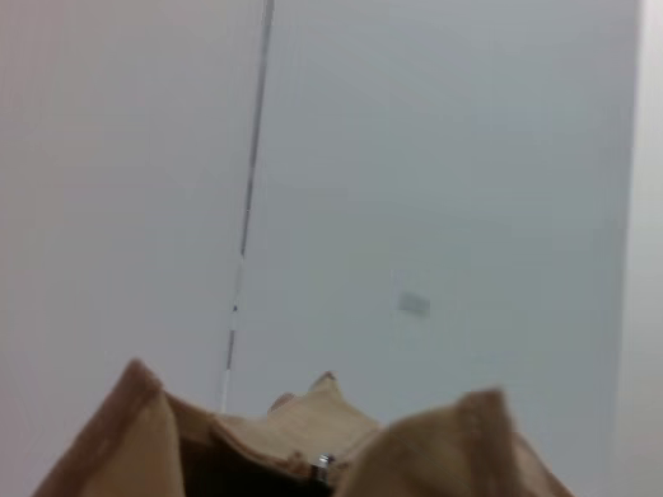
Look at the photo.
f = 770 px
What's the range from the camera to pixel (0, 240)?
51.5 centimeters.

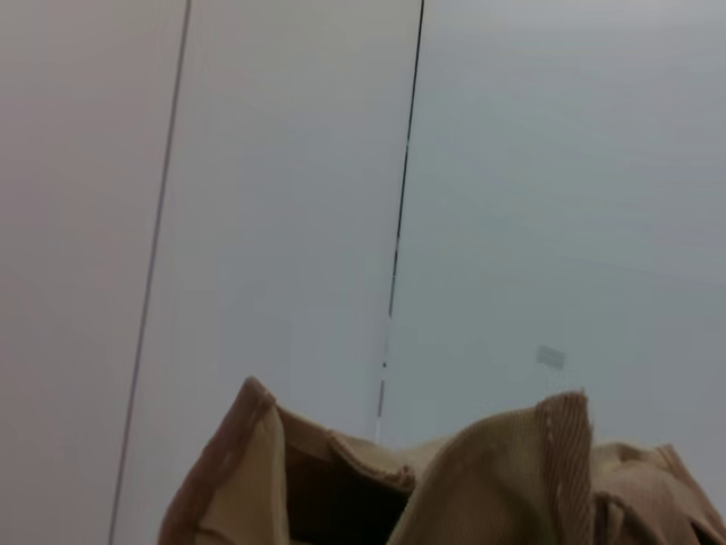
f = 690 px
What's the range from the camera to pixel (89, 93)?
44.5 centimeters.

